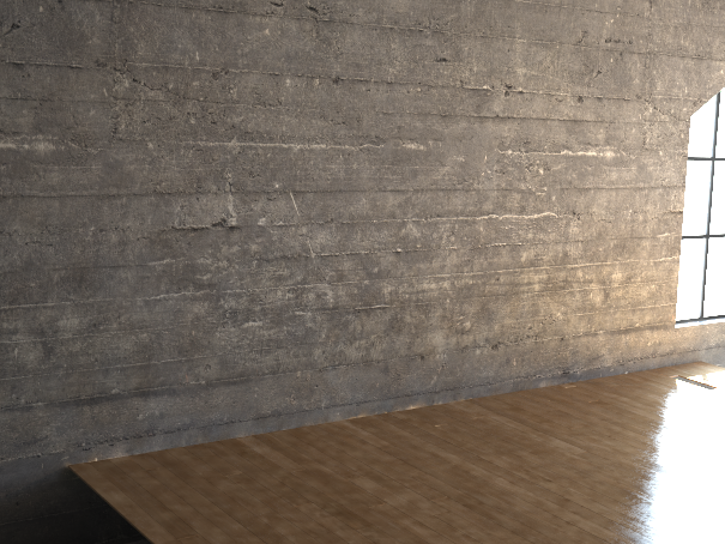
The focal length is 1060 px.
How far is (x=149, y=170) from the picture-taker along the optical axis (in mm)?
3922

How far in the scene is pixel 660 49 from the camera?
557 cm

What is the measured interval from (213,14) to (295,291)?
120cm

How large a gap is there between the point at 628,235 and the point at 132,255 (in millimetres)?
2835

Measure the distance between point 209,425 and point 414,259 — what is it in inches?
46.4

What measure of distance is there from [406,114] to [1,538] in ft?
7.61

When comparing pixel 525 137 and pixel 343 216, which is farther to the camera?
pixel 525 137

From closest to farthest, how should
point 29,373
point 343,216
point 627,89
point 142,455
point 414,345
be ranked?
point 29,373
point 142,455
point 343,216
point 414,345
point 627,89

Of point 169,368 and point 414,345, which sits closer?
point 169,368

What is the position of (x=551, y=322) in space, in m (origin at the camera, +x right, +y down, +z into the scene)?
(0.94, 0.24, 5.41)

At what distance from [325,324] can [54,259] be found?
4.12 feet

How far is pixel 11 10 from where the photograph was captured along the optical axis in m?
3.49

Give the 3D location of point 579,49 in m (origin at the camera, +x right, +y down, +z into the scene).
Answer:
(1.08, -1.10, 5.20)

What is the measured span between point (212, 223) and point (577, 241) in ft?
6.91

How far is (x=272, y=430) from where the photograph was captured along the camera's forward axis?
14.7 ft

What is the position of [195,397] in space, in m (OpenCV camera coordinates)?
(-0.65, 0.49, 4.23)

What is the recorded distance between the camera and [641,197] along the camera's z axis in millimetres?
5673

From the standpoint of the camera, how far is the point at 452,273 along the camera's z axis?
4944 millimetres

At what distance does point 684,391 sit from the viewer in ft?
18.3

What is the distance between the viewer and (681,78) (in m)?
5.71

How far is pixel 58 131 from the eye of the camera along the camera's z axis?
368cm

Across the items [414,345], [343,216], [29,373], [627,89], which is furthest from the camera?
[627,89]

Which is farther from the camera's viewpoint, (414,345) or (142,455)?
(414,345)
